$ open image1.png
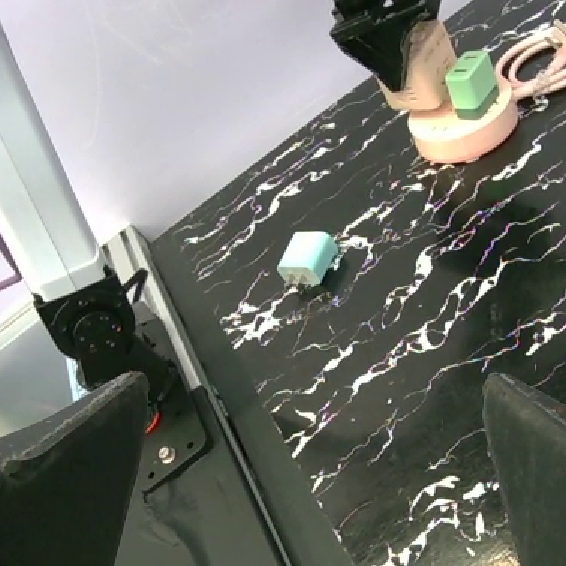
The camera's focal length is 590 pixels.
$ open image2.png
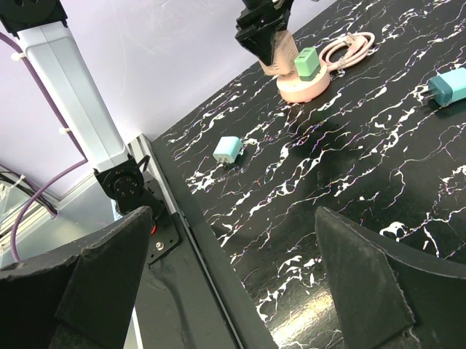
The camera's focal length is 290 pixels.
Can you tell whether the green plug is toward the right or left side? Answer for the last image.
right
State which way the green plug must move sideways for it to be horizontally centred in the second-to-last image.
left
